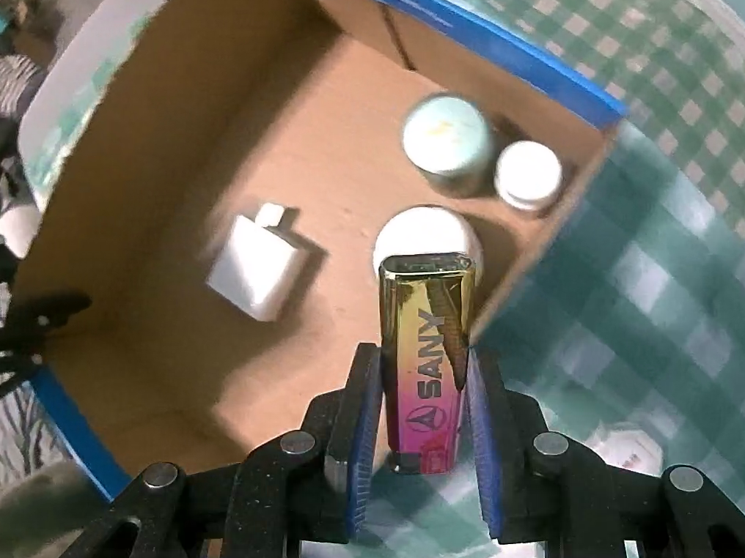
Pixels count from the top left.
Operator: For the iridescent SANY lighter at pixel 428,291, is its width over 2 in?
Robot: no
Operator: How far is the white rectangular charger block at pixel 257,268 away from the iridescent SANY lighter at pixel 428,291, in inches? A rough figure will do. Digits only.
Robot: 7
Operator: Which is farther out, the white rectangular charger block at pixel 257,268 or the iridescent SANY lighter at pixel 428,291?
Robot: white rectangular charger block
